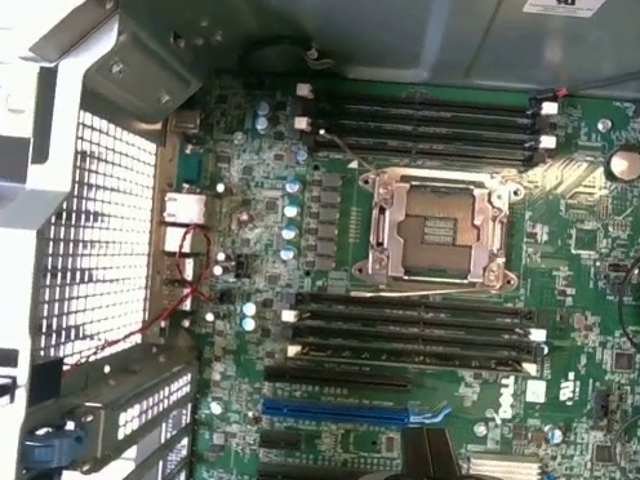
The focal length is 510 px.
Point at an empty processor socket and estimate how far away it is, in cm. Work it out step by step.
Pixel: (438, 227)
Opposite edges: (370, 224), (505, 230)
Size in pixels = sqrt((505 - 370)^2 + (230 - 224)^2) = 135 px
Actual size: about 8.3 cm
Depth = focal length * actual size / size in pixels = 510 * 8.3 / 135 = 31.4 cm
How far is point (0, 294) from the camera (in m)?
0.168
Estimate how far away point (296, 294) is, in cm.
30.5
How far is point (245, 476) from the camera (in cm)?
31.6
